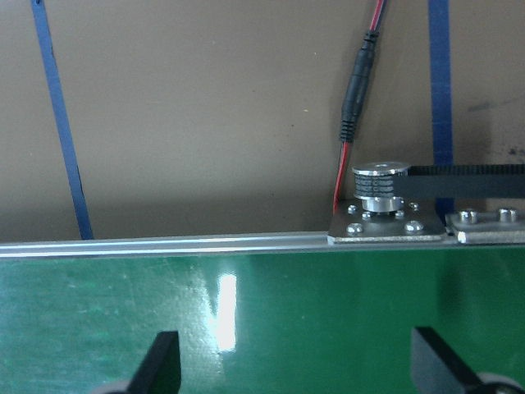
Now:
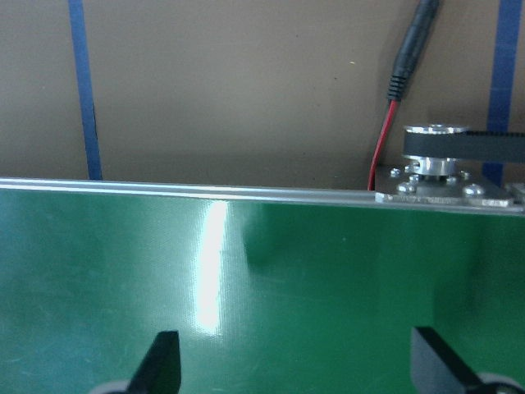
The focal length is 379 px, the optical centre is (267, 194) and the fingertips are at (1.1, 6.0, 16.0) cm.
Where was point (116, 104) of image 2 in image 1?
[99, 165]
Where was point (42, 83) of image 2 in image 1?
[29, 150]
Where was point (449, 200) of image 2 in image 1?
[391, 239]
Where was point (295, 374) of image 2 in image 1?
out of view
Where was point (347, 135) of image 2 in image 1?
[309, 176]
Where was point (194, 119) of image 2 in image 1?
[170, 172]
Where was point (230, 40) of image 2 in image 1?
[194, 99]
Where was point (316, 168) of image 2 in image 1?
[284, 207]
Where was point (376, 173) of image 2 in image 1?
[336, 210]
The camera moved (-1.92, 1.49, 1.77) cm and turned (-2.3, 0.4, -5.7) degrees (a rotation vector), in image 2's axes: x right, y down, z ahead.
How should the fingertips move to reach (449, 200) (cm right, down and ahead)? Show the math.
In image 1: (391, 239)
Lens distortion: small
With the camera's turn undone = (391, 239) rotated by (2.3, -0.4, 5.7) degrees = (383, 235)
Disparity in x = 383 − 449 = -66 px
Pixels from centre = 383 − 267 = 116 px
Depth = (focal length × move right − pixels from centre × move ahead) ÷ disparity = (379 × (-1.92) − 116 × 1.77) ÷ (-66) = (-727.68 − 205.32) ÷ (-66) = -933 ÷ (-66) = 14.1 cm
Right of the camera = (x − centre x) × depth ÷ focal length = (449 − 267) × 14.1 ÷ 379 = 6.8 cm
Down from the camera = (y − centre y) × depth ÷ focal length = (200 − 194) × 14.1 ÷ 379 = 0.2 cm
Offset = (right, down, depth) − fingertips = (6.8, 0.2, 14.1) − (1.1, 6.0, 16.0) = (5.7, -5.8, -1.9) cm
Between the fingers? no
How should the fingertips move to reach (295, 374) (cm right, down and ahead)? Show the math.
In image 1: out of view, so can't triangulate
Estimated depth ≈ 17.3 cm
Right of the camera = (x − centre x) × depth ÷ focal length = (295 − 267) × 17.3 ÷ 379 = 1.3 cm
Down from the camera = (y − centre y) × depth ÷ focal length = (374 − 194) × 17.3 ÷ 379 = 8.2 cm
Offset = (right, down, depth) − fingertips = (1.3, 8.2, 17.3) − (1.1, 6.0, 16.0) = (0.2, 2.2, 1.3) cm
Between the fingers? no
